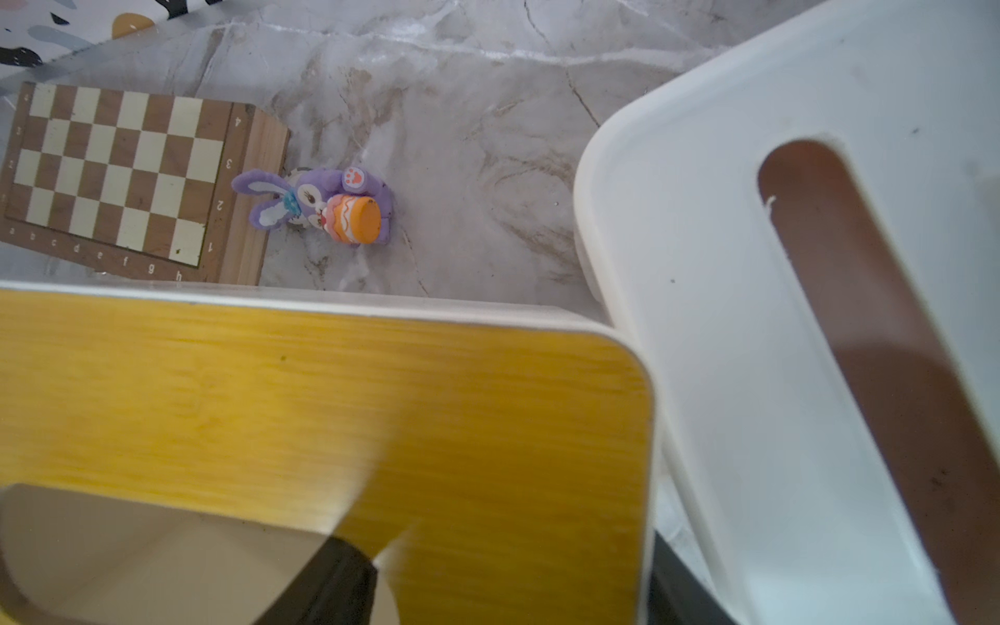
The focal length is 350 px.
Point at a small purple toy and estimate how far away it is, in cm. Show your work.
Location: (341, 202)
Endpoints: (233, 188), (392, 211)
Size in pixels = √((392 - 233)² + (211 - 188)²) = 161 px
Real size ≈ 9.2 cm
Depth = focal length × real size / size in pixels = 350 × 9.2 / 161 = 20.0 cm
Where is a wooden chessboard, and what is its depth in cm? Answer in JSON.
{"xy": [123, 165], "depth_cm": 24.3}
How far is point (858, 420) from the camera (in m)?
0.091
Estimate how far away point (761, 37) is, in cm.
10.0
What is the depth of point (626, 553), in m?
0.063
